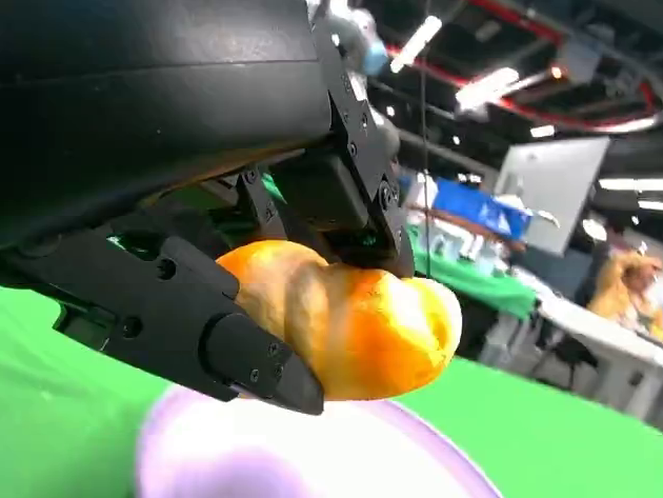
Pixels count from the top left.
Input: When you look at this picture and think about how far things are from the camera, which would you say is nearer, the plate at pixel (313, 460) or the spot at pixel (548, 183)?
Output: plate at pixel (313, 460)
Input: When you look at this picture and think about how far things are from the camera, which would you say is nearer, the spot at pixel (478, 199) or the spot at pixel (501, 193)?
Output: spot at pixel (478, 199)
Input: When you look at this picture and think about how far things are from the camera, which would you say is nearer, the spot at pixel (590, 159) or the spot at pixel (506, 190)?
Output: spot at pixel (590, 159)
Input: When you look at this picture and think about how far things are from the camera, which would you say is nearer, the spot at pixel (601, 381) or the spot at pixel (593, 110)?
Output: spot at pixel (601, 381)
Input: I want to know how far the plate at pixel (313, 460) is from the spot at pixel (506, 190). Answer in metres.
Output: 1.47
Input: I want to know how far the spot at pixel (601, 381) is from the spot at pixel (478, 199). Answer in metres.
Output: 0.61
